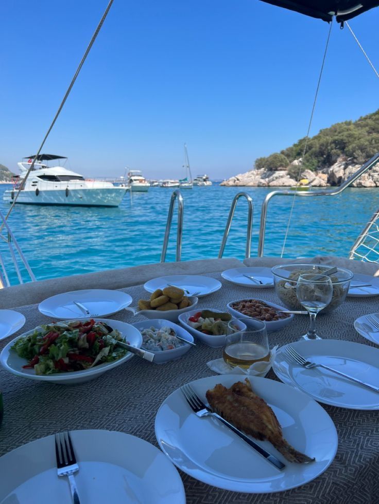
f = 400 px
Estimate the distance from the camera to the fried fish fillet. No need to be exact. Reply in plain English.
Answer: It's roughly 58 cm from the lens.
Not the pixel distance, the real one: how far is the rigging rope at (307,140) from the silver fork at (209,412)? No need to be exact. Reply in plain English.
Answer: That's roughly 276 cm.
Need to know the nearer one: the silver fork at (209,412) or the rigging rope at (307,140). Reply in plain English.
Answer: The silver fork is in front.
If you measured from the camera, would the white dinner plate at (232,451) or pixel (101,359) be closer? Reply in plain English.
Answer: The white dinner plate at (232,451) is closer to the camera.
